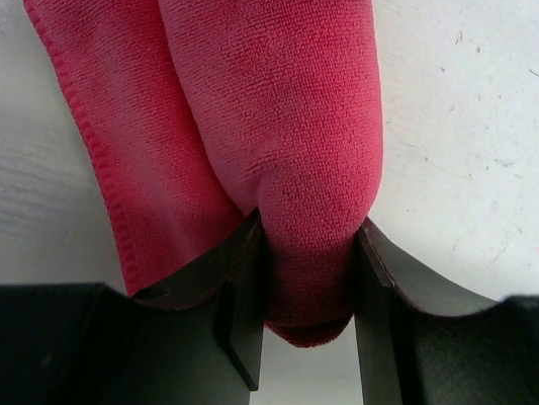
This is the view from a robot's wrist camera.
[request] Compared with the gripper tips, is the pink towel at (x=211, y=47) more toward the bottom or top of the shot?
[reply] top
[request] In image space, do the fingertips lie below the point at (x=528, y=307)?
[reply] no
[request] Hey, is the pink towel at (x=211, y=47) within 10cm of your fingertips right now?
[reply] yes
